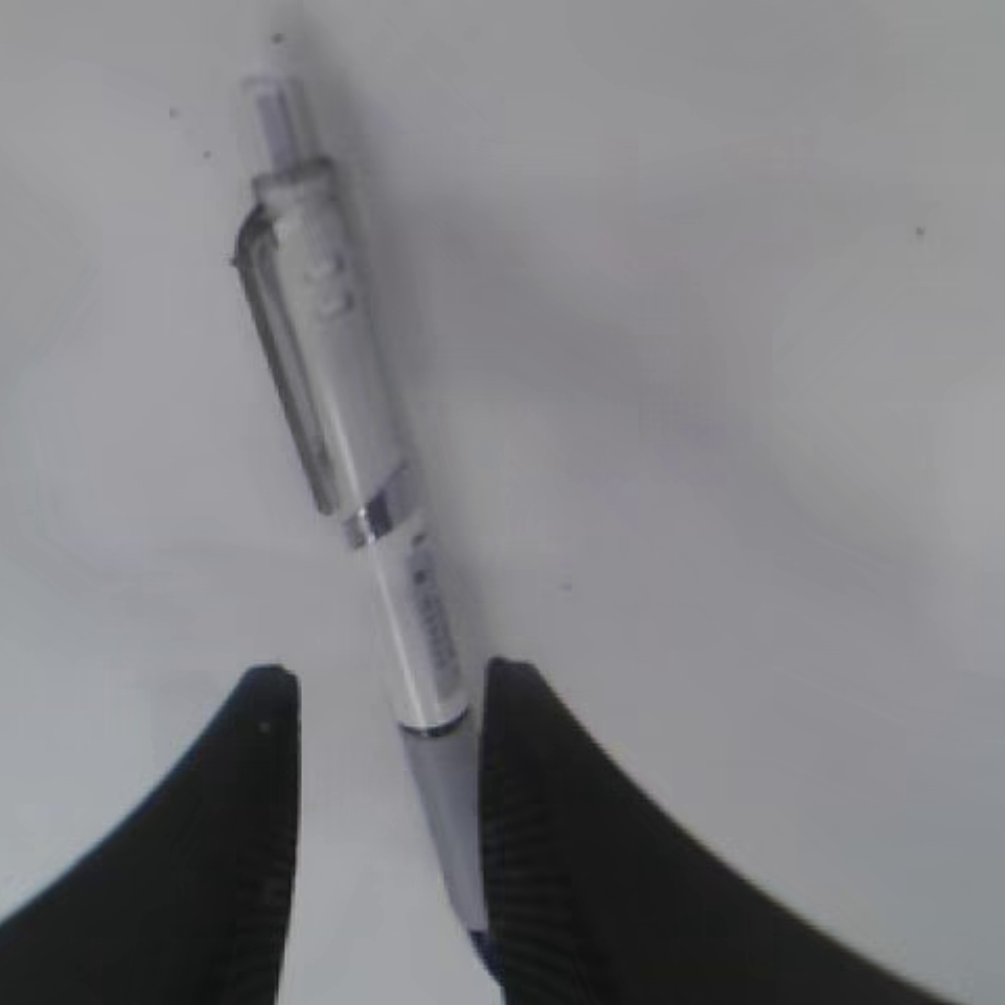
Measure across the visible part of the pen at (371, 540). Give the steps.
Physical span ~ 14.0 cm
Endpoints: (249, 82), (481, 950)
Apparent span = sqrt((481 - 249)**2 + (950 - 82)**2) = 898 px
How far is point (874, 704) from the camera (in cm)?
15.9
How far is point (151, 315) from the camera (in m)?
0.141
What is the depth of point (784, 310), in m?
0.138
